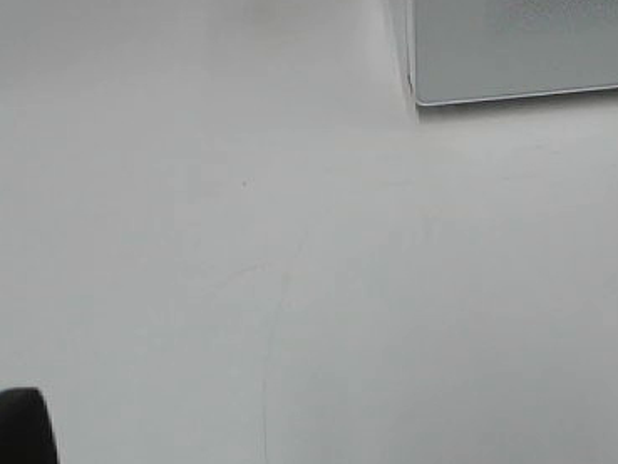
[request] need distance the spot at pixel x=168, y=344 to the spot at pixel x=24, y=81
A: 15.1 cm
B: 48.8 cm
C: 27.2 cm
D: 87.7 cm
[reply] C
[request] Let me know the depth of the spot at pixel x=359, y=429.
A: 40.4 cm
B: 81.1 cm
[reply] A
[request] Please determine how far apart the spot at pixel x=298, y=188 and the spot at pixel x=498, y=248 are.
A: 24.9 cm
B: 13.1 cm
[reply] B
